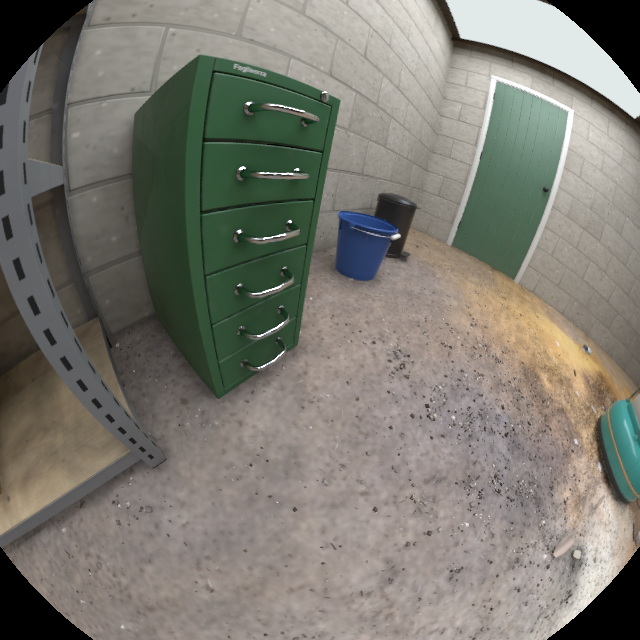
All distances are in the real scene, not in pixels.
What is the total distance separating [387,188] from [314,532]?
187.4cm

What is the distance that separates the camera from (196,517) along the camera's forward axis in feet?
0.913

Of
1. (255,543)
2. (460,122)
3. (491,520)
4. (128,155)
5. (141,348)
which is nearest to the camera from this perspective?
(255,543)

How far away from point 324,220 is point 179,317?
3.090 ft

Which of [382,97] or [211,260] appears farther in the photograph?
[382,97]

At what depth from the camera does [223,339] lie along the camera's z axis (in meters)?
0.416

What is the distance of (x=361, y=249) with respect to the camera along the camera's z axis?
954 millimetres

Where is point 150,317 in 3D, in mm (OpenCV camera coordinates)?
(-565, -8, 647)

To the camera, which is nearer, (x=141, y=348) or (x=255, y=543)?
(x=255, y=543)

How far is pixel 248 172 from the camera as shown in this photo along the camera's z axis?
0.851ft

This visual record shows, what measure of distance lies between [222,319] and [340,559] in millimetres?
492

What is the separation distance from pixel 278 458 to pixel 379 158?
1.589 metres

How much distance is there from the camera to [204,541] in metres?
0.246

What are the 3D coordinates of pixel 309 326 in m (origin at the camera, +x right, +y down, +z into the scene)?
(-0.034, 0.021, 0.754)

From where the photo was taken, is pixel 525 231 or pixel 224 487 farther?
pixel 525 231

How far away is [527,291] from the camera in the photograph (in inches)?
66.95

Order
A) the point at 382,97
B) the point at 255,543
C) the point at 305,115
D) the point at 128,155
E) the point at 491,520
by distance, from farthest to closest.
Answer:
the point at 382,97 → the point at 128,155 → the point at 491,520 → the point at 255,543 → the point at 305,115

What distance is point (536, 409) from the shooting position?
0.582 meters

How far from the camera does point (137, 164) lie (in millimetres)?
327

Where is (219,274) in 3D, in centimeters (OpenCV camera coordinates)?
(-15.5, -7.0, 33.7)

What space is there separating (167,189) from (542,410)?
125.5 cm

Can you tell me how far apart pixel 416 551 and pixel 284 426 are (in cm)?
39.8

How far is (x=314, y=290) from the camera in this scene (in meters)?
0.931
